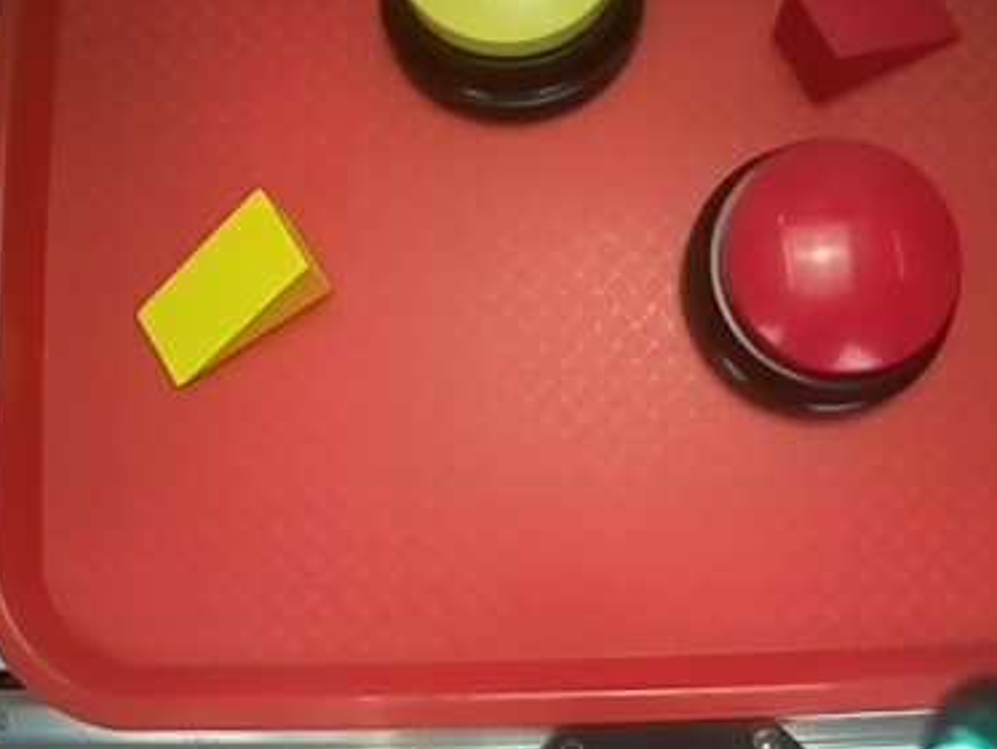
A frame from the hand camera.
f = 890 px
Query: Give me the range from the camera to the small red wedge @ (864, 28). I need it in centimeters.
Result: 28.0 cm
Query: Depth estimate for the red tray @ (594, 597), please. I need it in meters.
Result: 0.284 m
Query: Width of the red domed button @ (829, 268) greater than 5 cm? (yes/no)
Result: Yes
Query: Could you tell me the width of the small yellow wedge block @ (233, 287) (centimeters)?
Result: 3.3 cm
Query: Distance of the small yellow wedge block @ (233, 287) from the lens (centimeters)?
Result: 26.9 cm
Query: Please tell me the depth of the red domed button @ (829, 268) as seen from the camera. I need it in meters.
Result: 0.256 m
